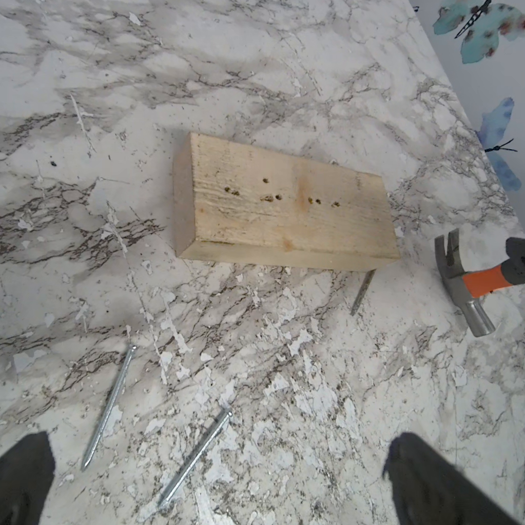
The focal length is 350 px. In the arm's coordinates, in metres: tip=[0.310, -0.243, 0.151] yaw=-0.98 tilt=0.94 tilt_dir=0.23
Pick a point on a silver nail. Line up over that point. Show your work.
Silver nail: pixel (121, 375)
Where the gripper would land: (113, 423)
Error right in the picture ≈ 0.001 m
Error up in the picture ≈ 0.026 m
Picture right, in the arm's axes = (cos(yaw), sin(yaw)) = (cos(-0.98), sin(-0.98)) = (0.557, -0.830)
Picture up, in the arm's axes = (-sin(yaw), cos(yaw)) = (0.830, 0.557)
Move = error right · picture right + error up · picture up = 0.001 · (0.557, -0.830) + 0.026 · (0.830, 0.557) = (0.022, 0.014) m
Goal = tip + move = (0.310, -0.243) + (0.022, 0.014) = (0.332, -0.229) m
Length of the move = √(0.022² + 0.014²) = 0.026 m
Lined up to begin with (within 0.02 m)? 0.026 ≥ 0.02, so no
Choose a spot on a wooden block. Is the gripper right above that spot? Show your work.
Wooden block: pixel (272, 209)
Where the gripper would land: (113, 423)
Error right in the picture ≈ 0.093 m
Error up in the picture ≈ 0.137 m
Picture right, in the arm's axes = (cos(yaw), sin(yaw)) = (cos(-0.98), sin(-0.98)) = (0.557, -0.830)
Picture up, in the arm's axes = (-sin(yaw), cos(yaw)) = (0.830, 0.557)
Move = error right · picture right + error up · picture up = 0.093 · (0.557, -0.830) + 0.137 · (0.830, 0.557) = (0.166, -0.001) m
Goal = tip + move = (0.310, -0.243) + (0.166, -0.001) = (0.476, -0.244) m
Length of the move = √(0.166² + (-0.001)²) = 0.166 m
Lined up (within 0.02 m)? 0.166 ≥ 0.02, so no
